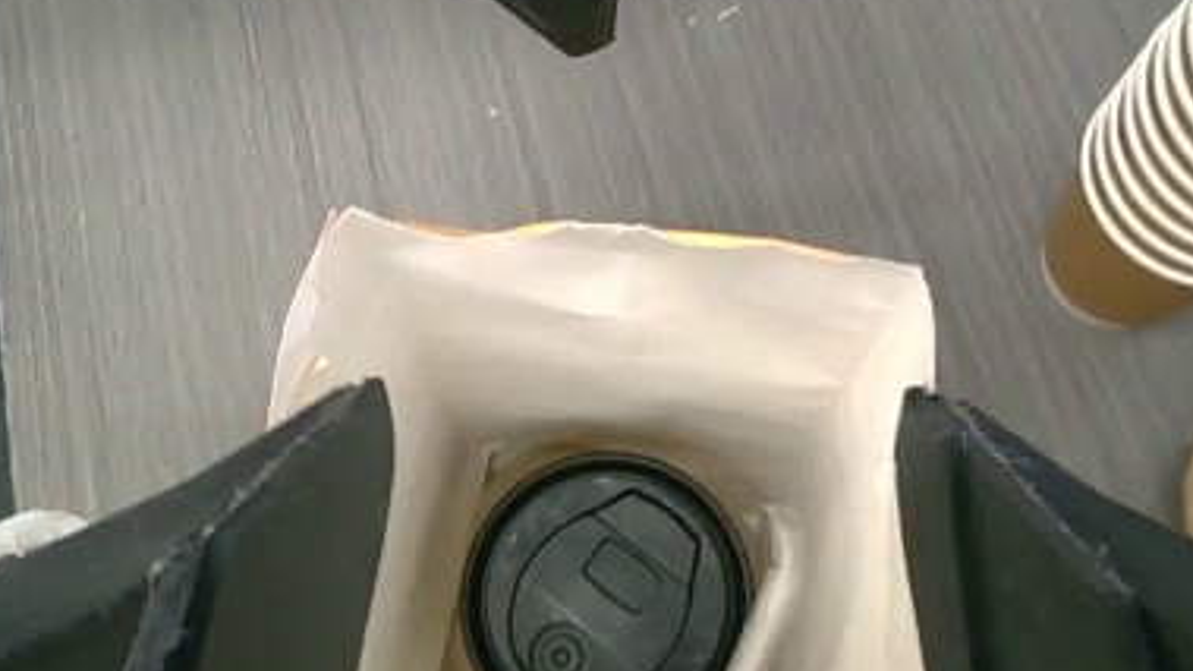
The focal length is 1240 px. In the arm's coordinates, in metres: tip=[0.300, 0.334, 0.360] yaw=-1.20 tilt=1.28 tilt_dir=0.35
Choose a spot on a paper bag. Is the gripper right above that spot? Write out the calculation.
Paper bag: at (753, 360)
Going straight down, the gripper lands at: (603, 643)
Error right in the image ≈ 0.030 m
Error up in the image ≈ 0.054 m
Image right, in the arm's axes = (cos(yaw), sin(yaw)) = (cos(-1.20), sin(-1.20)) = (0.362, -0.932)
Image up, in the arm's axes = (-sin(yaw), cos(yaw)) = (0.932, 0.362)
Move = error right · image right + error up · image up = 0.030 · (0.362, -0.932) + 0.054 · (0.932, 0.362) = (0.061, -0.008) m
Goal = tip + move = (0.300, 0.334) + (0.061, -0.008) = (0.361, 0.326) m
Distance to move = √(0.061² + (-0.008)²) = 0.062 m
Lined up (within 0.02 m)? 0.062 ≥ 0.02, so no
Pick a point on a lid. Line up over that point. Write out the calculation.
Lid: at (609, 578)
Going straight down, the gripper lands at: (603, 643)
Error right in the image ≈ 0.000 m
Error up in the image ≈ 0.017 m
Image right, in the arm's axes = (cos(yaw), sin(yaw)) = (cos(-1.20), sin(-1.20)) = (0.362, -0.932)
Image up, in the arm's axes = (-sin(yaw), cos(yaw)) = (0.932, 0.362)
Move = error right · image right + error up · image up = 0.000 · (0.362, -0.932) + 0.017 · (0.932, 0.362) = (0.016, 0.006) m
Goal = tip + move = (0.300, 0.334) + (0.016, 0.006) = (0.316, 0.340) m
Distance to move = √(0.016² + 0.006²) = 0.017 m
Lined up before moving (within 0.02 m)? 0.017 < 0.02, so yes
